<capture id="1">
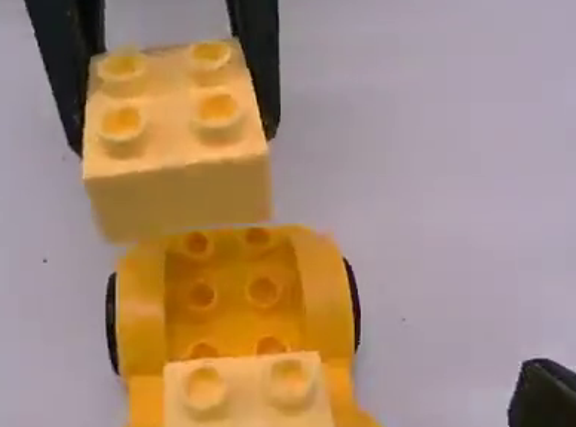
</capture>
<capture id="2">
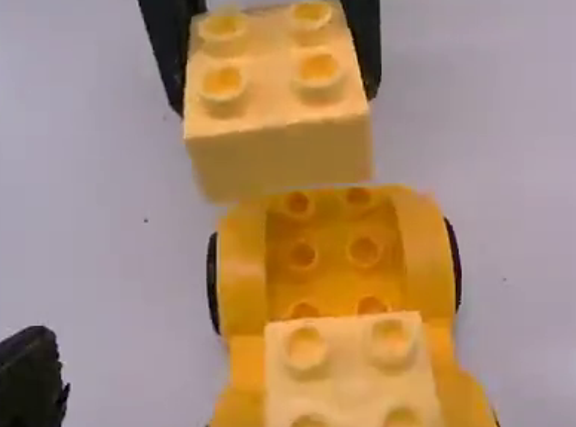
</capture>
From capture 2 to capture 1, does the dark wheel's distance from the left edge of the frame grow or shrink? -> Shrink
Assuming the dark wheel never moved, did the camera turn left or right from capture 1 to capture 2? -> Left
